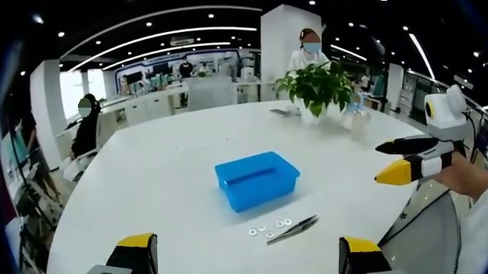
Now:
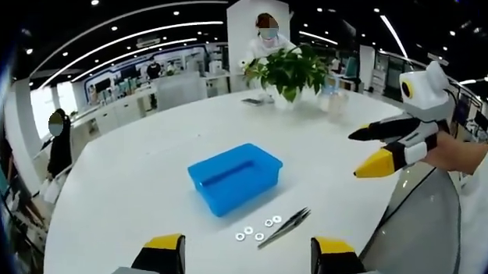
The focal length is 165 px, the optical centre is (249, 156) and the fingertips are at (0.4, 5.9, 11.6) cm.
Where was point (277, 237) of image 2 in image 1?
[285, 237]
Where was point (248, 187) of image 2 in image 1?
[267, 190]
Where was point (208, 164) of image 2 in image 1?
[232, 165]
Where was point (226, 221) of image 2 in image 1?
[242, 217]
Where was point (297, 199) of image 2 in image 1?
[310, 207]
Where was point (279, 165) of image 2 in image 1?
[297, 174]
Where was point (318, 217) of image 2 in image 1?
[325, 225]
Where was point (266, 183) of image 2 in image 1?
[283, 189]
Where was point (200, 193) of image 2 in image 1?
[223, 191]
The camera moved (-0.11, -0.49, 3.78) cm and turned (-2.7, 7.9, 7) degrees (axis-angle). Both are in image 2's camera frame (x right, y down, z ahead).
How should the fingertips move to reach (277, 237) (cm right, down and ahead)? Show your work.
Same point in image 1: (285, 237)
Lens distortion: too large to triangulate
Estimated depth ≈ 25.1 cm
Right of the camera ≈ 4.6 cm
Down from the camera ≈ 13.5 cm
Offset = (right, down, depth) - fingertips = (4.6, 13.5, 25.1) - (0.4, 5.9, 11.6) = (4.2, 7.6, 13.5) cm
If I closed now, would that point be between the fingertips? no
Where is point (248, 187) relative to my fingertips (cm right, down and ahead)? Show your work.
Same point in image 1: (267, 190)
Lens distortion: small
Without the rotation = (267, 190) rotated by (2.7, -7.9, -7) degrees = (248, 181)
Shift in y = 181 - 187 = -6 px, too small to triangulate
Estimated depth ≈ 30.4 cm
Right of the camera = (x - centre x) × depth / focal length = (248 - 249) × 30.4 / 165 = -0.2 cm
Down from the camera = (y - centre y) × depth / focal length = (187 - 156) × 30.4 / 165 = 5.7 cm
Offset = (right, down, depth) - fingertips = (-0.2, 5.7, 30.4) - (0.4, 5.9, 11.6) = (-0.6, -0.2, 18.8) cm
If I closed now, would that point be between the fingertips? no
